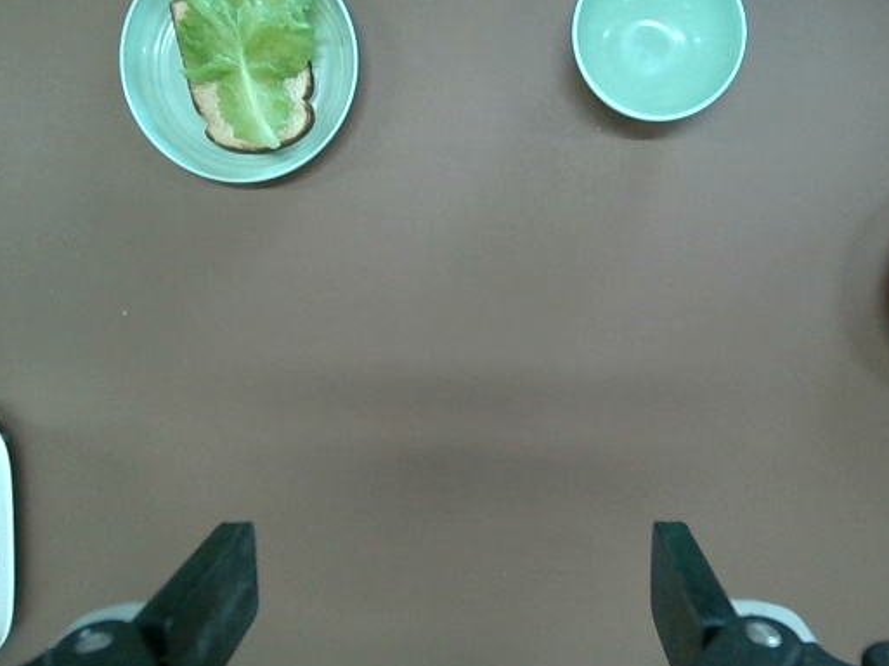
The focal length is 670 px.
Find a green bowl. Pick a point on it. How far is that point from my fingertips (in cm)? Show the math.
Where the fingertips would meet: pixel (455, 537), depth ~ 16.4 cm
Green bowl: pixel (659, 19), depth ~ 55.1 cm
Ahead = object depth - fingertip depth = 55.1 - 16.4 = 38.7 cm
Right of the fingertips ~ 14.4 cm
Down from the fingertips ~ -27.9 cm
Straight-line distance = sqrt(ahead**2 + right**2 + down**2) = sqrt(38.7**2 + 14.4**2 + (-27.9)**2) = 49.8 cm
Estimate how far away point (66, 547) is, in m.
0.61
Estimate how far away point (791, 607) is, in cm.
59.6
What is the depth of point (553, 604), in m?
0.60
